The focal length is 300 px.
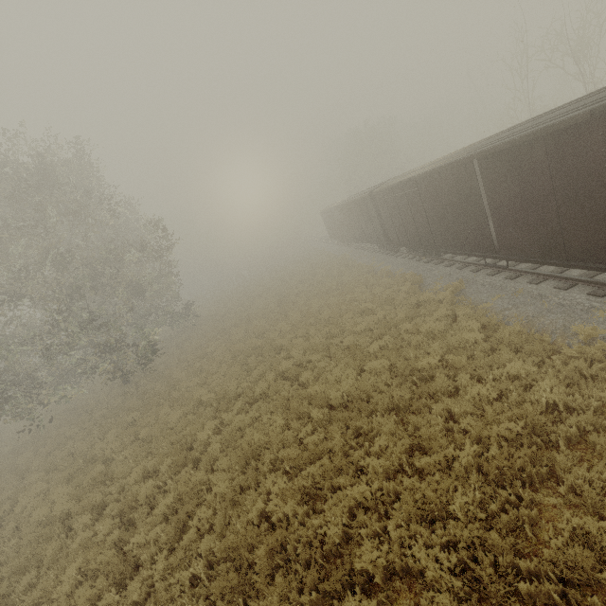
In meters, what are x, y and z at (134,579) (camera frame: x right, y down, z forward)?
(-3.63, 5.97, 6.55)

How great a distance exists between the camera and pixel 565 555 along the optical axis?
397 cm

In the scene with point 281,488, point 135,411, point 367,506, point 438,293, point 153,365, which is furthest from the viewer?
point 153,365

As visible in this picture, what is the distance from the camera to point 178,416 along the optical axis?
1302 centimetres

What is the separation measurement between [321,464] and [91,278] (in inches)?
667

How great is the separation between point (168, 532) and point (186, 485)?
1469 mm

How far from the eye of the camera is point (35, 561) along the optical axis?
27.6 feet

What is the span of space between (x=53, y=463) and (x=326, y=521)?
14761mm

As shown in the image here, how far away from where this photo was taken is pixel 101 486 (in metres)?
10.7

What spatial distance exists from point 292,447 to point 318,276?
19217mm

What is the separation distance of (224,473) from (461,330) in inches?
334

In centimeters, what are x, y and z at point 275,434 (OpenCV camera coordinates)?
(-82, 384, 888)

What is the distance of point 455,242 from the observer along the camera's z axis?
12.8m

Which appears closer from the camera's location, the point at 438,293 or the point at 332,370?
the point at 332,370

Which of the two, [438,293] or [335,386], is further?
[438,293]

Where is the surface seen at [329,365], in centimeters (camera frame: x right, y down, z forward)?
(99, 239, 1152)

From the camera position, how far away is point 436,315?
11.4 meters

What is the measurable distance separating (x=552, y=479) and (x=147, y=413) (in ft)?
51.4

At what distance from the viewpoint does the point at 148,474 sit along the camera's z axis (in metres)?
10.2

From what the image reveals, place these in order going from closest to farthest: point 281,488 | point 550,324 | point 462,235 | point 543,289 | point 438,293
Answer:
1. point 281,488
2. point 550,324
3. point 543,289
4. point 462,235
5. point 438,293

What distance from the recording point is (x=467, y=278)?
1327 centimetres

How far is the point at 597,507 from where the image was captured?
184 inches

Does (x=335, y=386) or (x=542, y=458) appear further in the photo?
(x=335, y=386)
